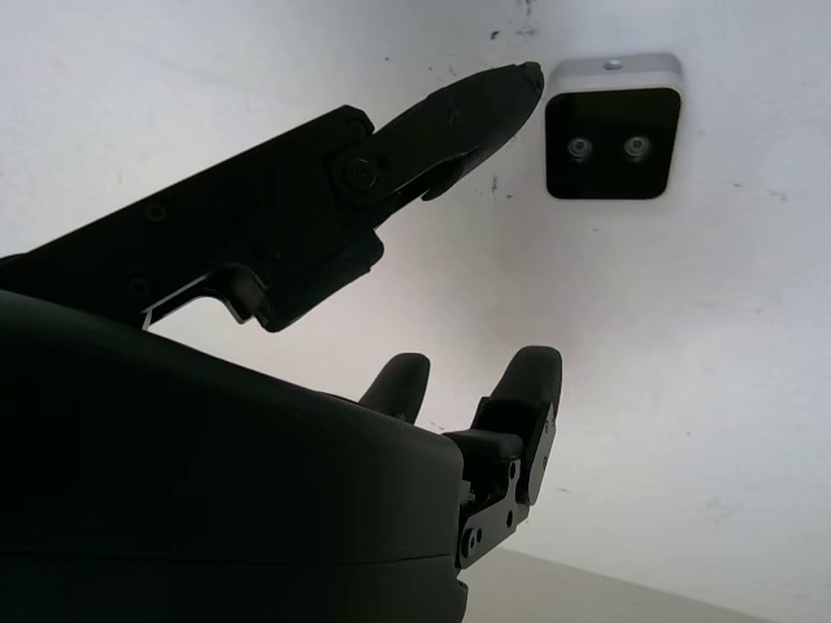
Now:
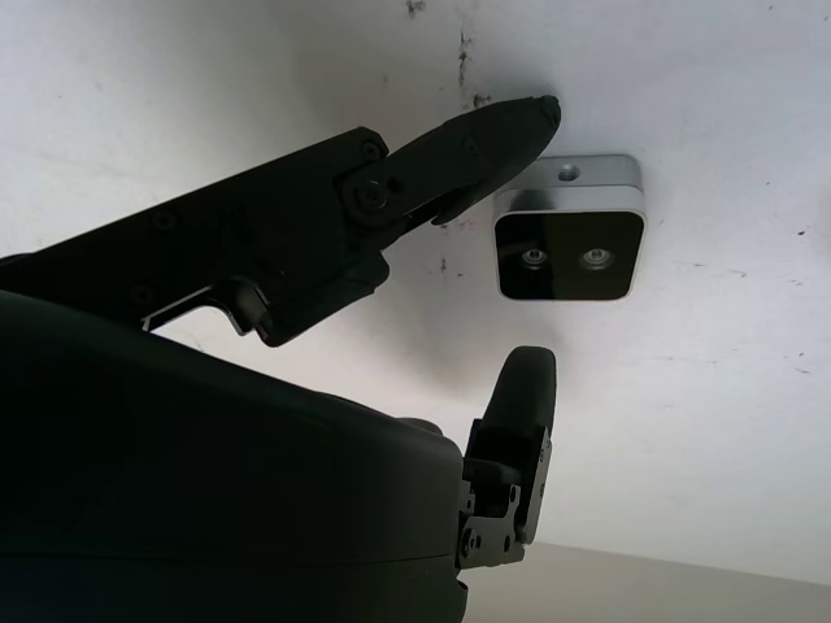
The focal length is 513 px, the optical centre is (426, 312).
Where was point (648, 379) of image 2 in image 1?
[689, 329]
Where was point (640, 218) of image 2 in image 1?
[678, 96]
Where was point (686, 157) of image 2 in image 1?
[724, 60]
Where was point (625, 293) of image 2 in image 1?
[663, 191]
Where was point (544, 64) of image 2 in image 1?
out of view
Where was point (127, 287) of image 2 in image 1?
on the gripper
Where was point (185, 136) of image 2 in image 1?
[279, 45]
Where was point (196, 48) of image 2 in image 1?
out of view
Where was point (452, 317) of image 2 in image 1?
[499, 246]
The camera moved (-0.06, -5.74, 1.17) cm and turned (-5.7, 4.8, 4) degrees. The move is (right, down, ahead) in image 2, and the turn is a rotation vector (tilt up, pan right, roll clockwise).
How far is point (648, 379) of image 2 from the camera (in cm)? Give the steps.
Same point in image 1: (689, 329)
Lens distortion: small
Without the rotation = (689, 329) rotated by (5.7, -4.8, -4) degrees = (636, 262)
Parallax in y = 262 − 379 = -117 px
Pixels from centre = 262 − 312 = -50 px
Depth = (focal length × move down − pixels from centre × move ahead) / parallax = (513 × (-5.74) − (-50) × 1.17) / (-117) = (-2944.62 − (-58.5)) / (-117) = -2886.12 / (-117) = 24.7 cm
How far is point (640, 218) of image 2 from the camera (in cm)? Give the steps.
Same point in image 1: (678, 96)
Lens distortion: small
Without the rotation = (678, 96) rotated by (5.7, -4.8, -4) degrees = (620, 26)
Parallax in y = 26 − 218 = -192 px
Pixels from centre = 26 − 312 = -286 px
Depth = (focal length × move down − pixels from centre × move ahead) / parallax = (513 × (-5.74) − (-286) × 1.17) / (-192) = (-2944.62 − (-334.62)) / (-192) = -2610 / (-192) = 13.6 cm
